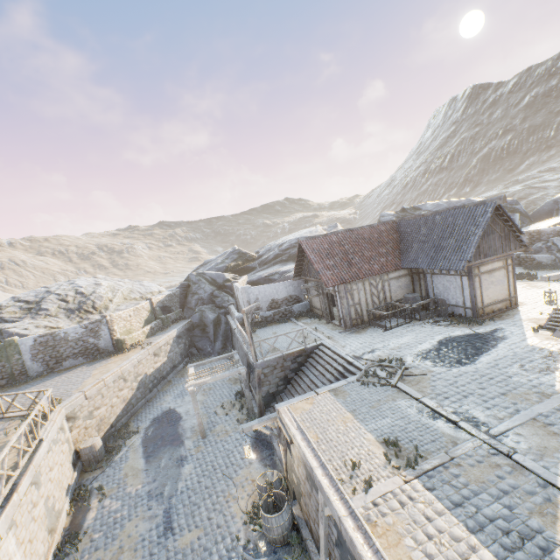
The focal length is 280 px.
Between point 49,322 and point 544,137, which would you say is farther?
point 544,137

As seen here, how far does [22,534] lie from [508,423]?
49.1 ft

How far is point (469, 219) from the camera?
1488 centimetres

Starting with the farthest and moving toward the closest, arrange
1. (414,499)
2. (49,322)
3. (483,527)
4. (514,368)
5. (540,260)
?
(49,322) > (540,260) > (514,368) > (414,499) > (483,527)

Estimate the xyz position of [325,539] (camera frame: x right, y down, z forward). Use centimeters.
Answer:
(121, 682, 736)

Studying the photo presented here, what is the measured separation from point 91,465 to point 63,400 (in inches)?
149

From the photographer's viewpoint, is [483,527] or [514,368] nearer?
[483,527]

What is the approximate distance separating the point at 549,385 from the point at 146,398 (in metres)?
22.2

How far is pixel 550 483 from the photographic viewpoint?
231 inches

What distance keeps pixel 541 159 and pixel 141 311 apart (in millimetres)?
94395

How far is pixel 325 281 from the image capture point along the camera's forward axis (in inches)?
656

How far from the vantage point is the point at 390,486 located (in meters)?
6.55

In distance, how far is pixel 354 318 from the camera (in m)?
17.3

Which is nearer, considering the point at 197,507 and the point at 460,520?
the point at 460,520

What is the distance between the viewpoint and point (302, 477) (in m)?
9.12

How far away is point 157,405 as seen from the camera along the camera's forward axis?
64.1 feet

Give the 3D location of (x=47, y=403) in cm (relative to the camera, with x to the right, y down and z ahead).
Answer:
(-1095, 584, 1320)

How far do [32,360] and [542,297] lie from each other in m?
33.8

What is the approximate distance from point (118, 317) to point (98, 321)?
1.71 meters

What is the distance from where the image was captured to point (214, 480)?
1199cm

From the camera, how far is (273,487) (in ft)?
35.8

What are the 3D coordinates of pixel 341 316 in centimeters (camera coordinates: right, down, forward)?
(387, 228, 1756)

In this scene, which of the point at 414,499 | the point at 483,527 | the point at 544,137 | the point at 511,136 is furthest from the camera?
the point at 511,136
